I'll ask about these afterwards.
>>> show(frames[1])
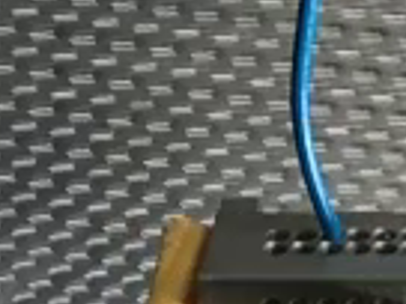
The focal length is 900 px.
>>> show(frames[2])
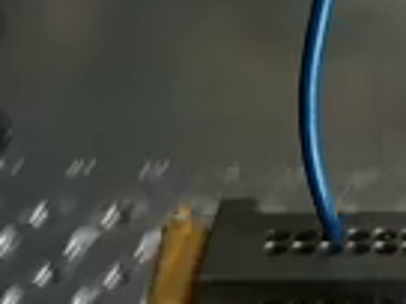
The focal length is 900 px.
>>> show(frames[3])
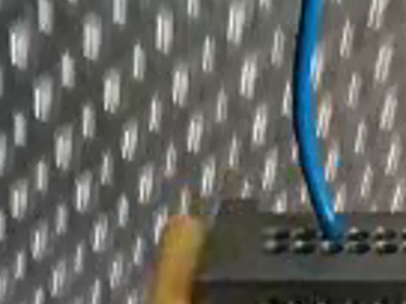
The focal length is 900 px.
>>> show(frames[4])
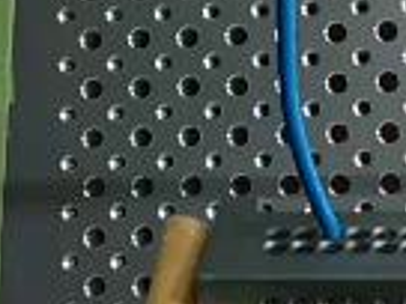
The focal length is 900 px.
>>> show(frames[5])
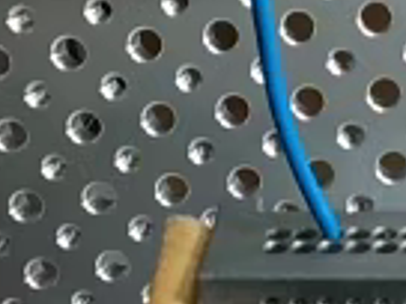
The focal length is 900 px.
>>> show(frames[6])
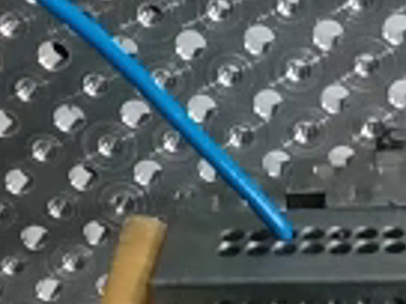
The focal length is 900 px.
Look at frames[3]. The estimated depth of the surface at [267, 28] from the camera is 9.6 inches.
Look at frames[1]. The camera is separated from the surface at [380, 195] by 17.9 inches.
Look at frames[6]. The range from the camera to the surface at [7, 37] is 12.5 inches.
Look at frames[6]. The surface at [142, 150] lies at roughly 12.9 inches from the camera.
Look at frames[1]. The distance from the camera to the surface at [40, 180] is 19.6 inches.
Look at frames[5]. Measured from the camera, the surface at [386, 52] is 8.6 inches away.
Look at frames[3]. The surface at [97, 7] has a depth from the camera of 9.6 inches.
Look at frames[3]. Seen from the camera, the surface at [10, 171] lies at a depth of 11.1 inches.
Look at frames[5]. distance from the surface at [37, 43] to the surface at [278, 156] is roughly 2.7 inches
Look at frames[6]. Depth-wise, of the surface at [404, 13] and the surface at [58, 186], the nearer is the surface at [404, 13].
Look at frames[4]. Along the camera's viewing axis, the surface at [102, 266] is 14.5 inches out.
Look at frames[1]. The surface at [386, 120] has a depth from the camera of 17.3 inches.
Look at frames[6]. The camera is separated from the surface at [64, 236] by 13.7 inches.
